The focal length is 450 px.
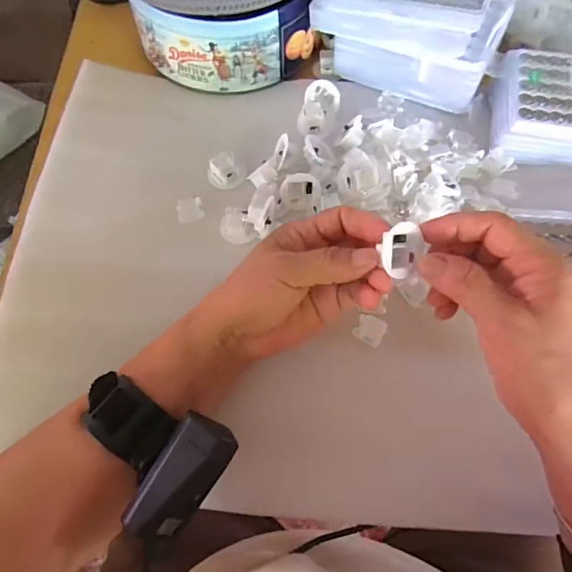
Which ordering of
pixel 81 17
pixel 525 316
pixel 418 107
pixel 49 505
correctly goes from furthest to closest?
pixel 81 17 → pixel 418 107 → pixel 49 505 → pixel 525 316

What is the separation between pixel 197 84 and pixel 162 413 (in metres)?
0.311

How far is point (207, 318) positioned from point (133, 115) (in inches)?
8.94

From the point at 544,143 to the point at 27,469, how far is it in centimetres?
43.3

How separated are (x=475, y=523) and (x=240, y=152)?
13.46 inches

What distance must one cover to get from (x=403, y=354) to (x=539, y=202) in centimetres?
17.6

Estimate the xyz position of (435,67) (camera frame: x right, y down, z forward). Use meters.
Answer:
(0.124, -0.182, 0.376)

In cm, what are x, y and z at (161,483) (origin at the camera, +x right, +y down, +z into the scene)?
(-6.8, 10.8, 24.7)

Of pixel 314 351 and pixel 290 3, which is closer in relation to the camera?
pixel 314 351

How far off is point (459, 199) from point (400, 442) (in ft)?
0.644

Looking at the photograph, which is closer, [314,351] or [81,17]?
[314,351]

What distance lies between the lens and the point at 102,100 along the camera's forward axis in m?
0.401

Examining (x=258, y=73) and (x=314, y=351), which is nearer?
(x=314, y=351)

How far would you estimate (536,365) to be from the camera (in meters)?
0.225

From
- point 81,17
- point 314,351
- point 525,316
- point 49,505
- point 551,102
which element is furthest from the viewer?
point 81,17

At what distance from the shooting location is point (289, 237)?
0.962ft

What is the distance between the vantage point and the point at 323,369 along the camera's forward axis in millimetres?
329

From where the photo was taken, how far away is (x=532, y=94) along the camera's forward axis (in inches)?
14.54

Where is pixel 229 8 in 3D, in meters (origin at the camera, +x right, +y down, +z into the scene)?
(-0.045, -0.220, 0.359)

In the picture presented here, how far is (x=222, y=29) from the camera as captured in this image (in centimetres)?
37.5

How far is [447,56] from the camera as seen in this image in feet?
1.195

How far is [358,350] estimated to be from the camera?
329 mm

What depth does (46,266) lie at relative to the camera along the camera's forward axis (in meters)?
0.330
